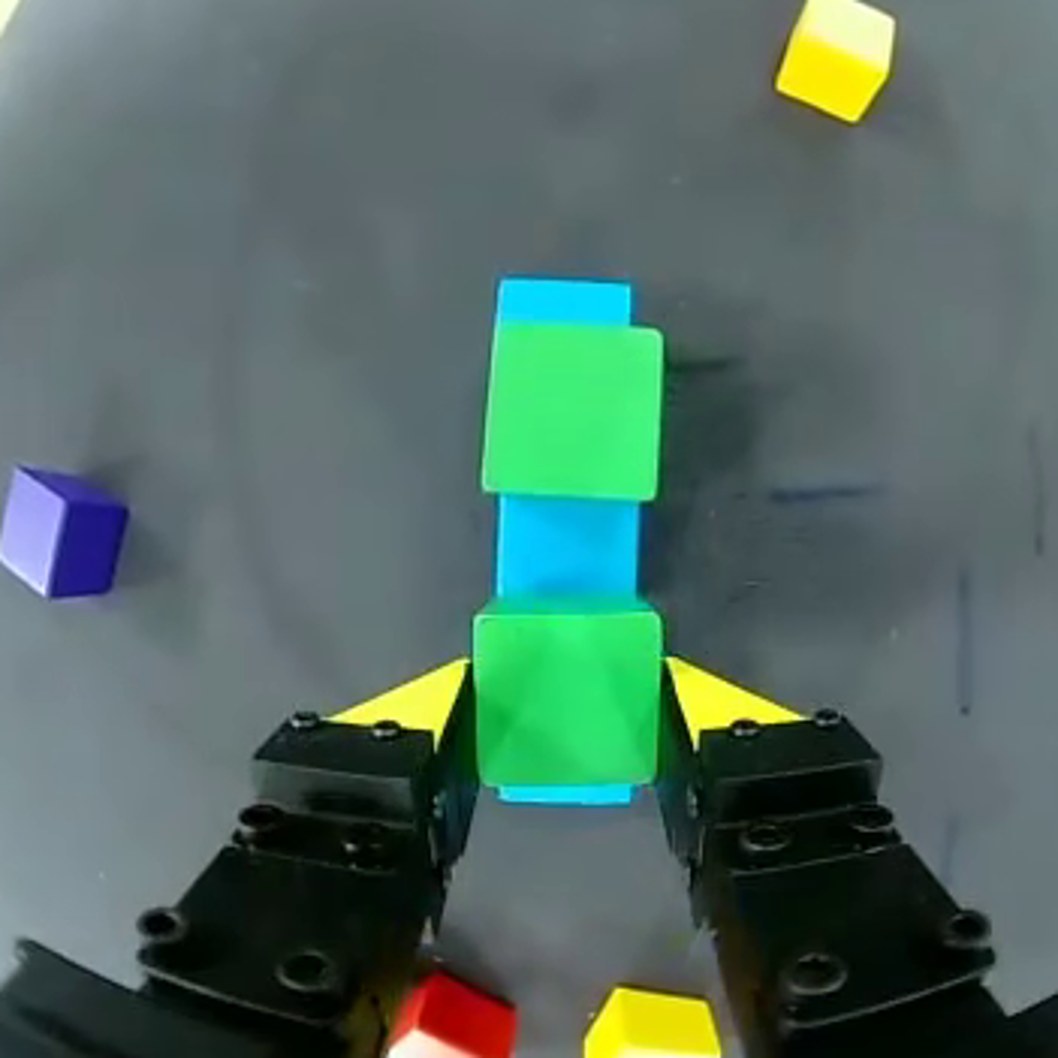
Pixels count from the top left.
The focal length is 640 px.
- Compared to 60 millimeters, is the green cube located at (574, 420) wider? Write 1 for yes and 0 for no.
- 0
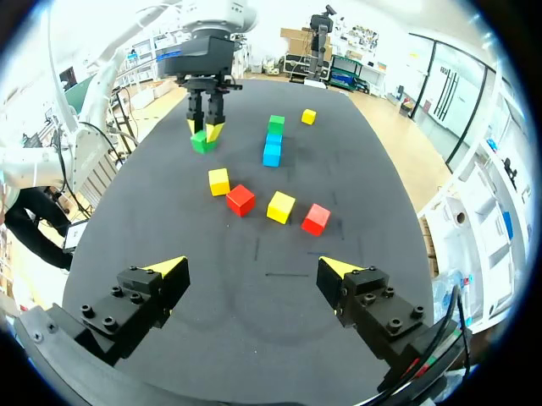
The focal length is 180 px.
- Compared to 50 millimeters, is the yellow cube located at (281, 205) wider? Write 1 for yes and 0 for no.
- 0
